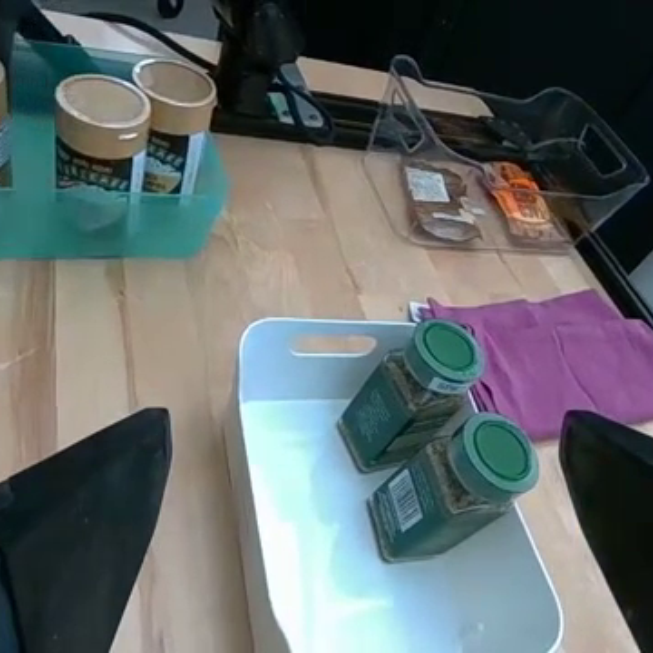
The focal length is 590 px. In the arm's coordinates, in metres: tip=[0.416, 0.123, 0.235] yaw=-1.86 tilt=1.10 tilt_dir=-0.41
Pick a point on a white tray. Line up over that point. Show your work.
White tray: at (307, 345)
Spot straight below the gripper: below the picture
Error right in the picture ≈ 0.032 m
Error up in the picture ≈ 0.186 m
Picture right, in the arm's axes = (cos(yaw), sin(yaw)) = (cos(-1.86), sin(-1.86)) = (-0.285, -0.958)
Picture up, in the arm's axes = (-sin(yaw), cos(yaw)) = (0.958, -0.285)
Move = error right × picture right + error up × picture up = 0.032 × (-0.285, -0.958) + 0.186 × (0.958, -0.285) = (0.169, -0.084) m
Goal = tip + move = (0.416, 0.123) + (0.169, -0.084) = (0.585, 0.039) m
Distance to move = √(0.169² + (-0.084)²) = 0.189 m
Lined up to begin with (within 0.02 m)? 0.189 ≥ 0.02, so no
